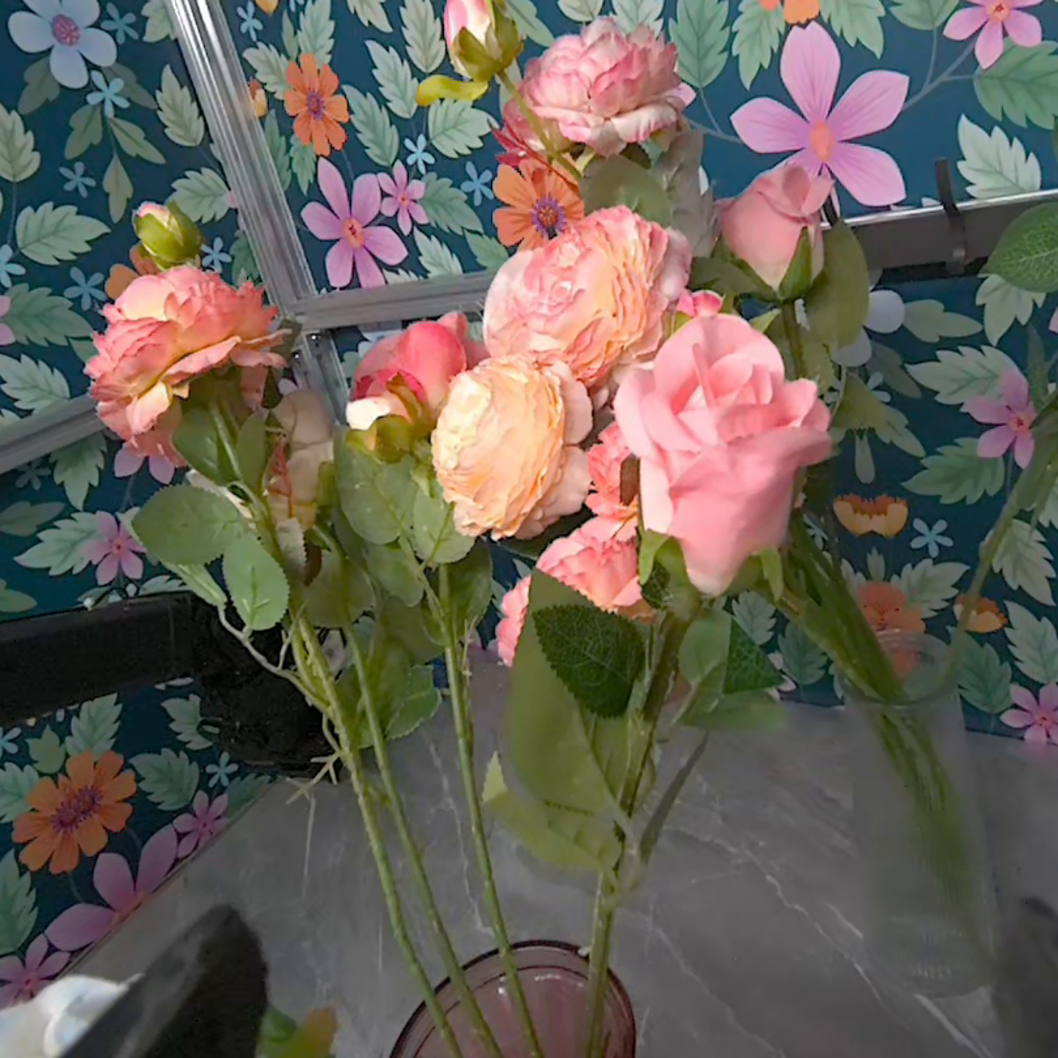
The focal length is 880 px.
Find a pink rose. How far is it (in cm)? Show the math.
Location: (729, 429)
Edge pixels: (653, 362), (787, 526)
Size in the image = sqrt((787 - 653)^2 + (526 - 362)^2) = 212 px
Actual size: about 5.2 cm
Distance from the camera = focal length * actual size / size in the image = 880 * 5.2 / 212 = 21.6 cm
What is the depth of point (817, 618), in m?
0.469
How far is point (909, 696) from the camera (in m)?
0.487
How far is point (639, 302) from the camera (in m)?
0.333
